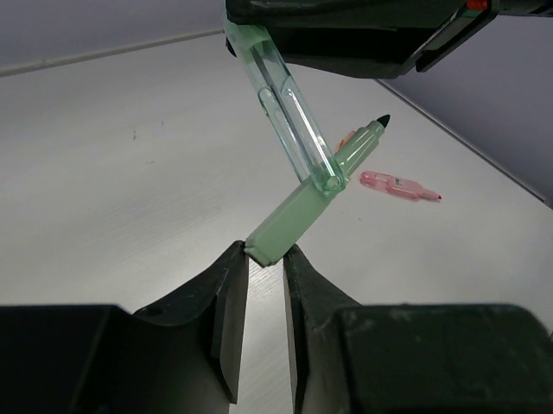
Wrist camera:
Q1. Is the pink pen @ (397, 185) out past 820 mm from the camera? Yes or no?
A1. No

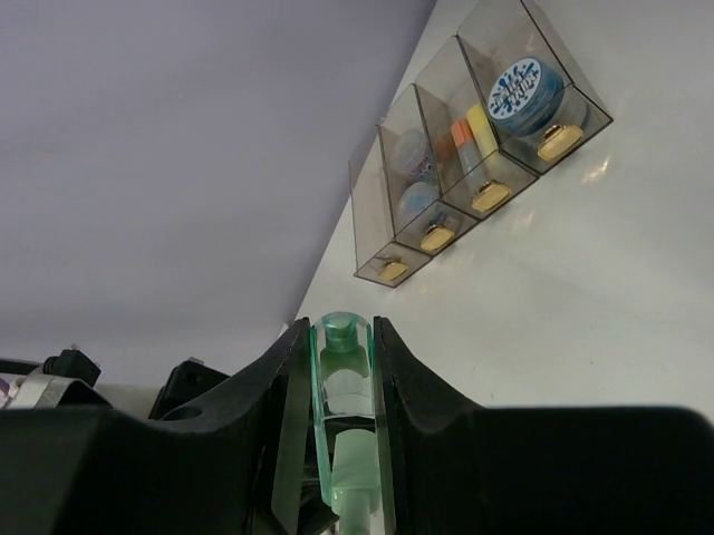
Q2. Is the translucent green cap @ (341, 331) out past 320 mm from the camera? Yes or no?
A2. No

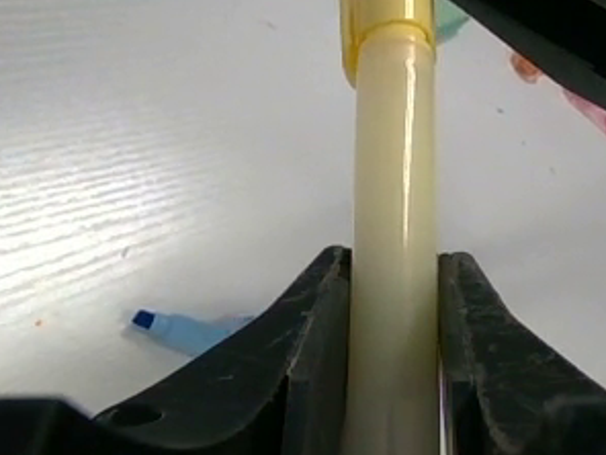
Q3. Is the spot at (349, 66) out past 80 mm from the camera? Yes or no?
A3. Yes

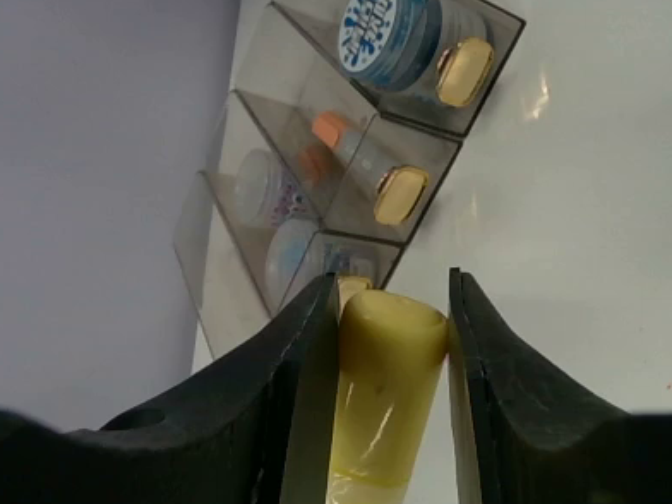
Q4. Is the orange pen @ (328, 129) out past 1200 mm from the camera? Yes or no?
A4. No

